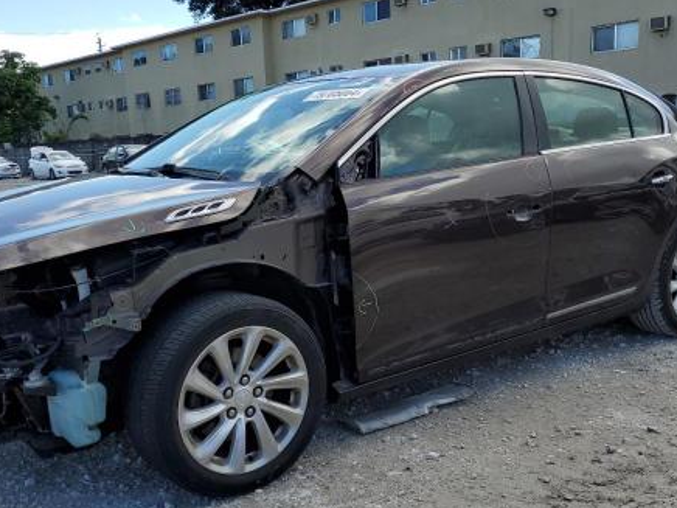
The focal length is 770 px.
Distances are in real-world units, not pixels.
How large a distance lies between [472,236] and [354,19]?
32.1m

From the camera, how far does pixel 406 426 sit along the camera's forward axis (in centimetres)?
369

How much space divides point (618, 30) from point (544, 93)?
2441 cm

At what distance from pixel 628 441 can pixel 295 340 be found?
63.3 inches

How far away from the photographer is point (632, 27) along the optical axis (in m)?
25.7

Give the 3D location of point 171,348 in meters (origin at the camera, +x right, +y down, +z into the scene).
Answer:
(-0.61, 0.35, 2.82)

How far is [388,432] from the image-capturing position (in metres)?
3.63

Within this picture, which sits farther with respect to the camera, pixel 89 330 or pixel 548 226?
pixel 548 226

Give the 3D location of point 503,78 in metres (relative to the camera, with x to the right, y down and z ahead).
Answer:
(0.84, -0.89, 3.95)

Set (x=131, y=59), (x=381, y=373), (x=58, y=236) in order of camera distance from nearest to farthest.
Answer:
(x=58, y=236), (x=381, y=373), (x=131, y=59)

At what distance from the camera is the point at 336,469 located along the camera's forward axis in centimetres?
328

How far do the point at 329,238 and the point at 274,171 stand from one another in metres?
0.37

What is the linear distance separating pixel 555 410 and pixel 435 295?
94 cm

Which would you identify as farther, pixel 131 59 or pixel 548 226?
pixel 131 59

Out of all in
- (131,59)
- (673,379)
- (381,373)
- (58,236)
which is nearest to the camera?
(58,236)

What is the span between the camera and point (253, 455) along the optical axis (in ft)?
10.1

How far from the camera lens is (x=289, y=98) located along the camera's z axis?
403 centimetres

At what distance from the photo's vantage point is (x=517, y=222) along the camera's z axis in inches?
148

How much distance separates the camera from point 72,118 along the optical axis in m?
54.7

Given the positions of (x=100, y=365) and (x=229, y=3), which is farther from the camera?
(x=229, y=3)

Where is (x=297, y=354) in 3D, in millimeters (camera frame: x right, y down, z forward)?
(-168, 413, 3137)

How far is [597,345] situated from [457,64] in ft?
6.68

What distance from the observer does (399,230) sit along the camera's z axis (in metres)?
3.35
